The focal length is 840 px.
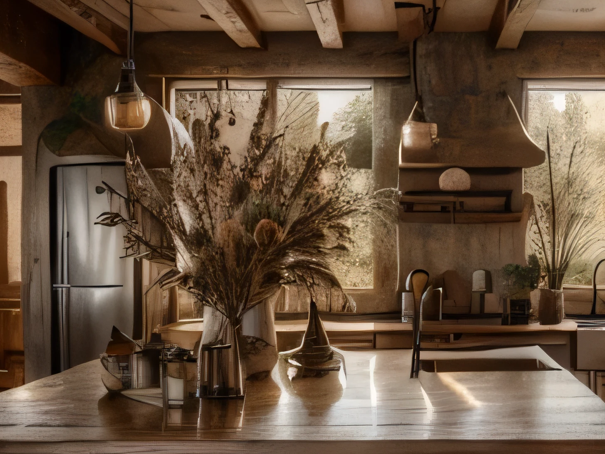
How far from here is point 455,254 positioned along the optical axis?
5768 millimetres

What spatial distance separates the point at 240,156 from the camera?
3020mm

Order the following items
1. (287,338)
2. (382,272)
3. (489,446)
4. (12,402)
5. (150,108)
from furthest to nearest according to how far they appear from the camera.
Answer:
(382,272) > (287,338) > (150,108) > (12,402) > (489,446)

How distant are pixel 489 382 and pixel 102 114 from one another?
408 cm

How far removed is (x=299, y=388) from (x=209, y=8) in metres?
2.89

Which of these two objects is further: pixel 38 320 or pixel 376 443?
pixel 38 320

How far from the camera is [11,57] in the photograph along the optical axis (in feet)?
17.7

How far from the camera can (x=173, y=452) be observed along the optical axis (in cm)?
191

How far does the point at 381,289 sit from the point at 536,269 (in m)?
1.07

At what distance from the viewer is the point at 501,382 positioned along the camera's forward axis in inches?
108

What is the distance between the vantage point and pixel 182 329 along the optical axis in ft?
10.9

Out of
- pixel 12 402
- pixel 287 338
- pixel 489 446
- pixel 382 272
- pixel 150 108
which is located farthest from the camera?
pixel 382 272

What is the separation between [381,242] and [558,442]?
4.00m

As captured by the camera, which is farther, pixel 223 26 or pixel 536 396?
pixel 223 26

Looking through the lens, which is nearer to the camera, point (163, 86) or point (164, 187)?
point (164, 187)

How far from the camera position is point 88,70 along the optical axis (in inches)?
239

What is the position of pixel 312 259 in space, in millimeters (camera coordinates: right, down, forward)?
(33, 110, 2734)

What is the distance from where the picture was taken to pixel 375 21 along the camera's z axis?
18.8 ft

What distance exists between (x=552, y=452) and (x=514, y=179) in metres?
3.92

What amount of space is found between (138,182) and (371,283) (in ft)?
11.7

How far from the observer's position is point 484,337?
4923 mm

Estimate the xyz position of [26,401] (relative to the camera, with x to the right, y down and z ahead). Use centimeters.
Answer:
(-80, 51, 240)

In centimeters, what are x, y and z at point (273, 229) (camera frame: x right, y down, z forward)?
(-9, 1, 251)
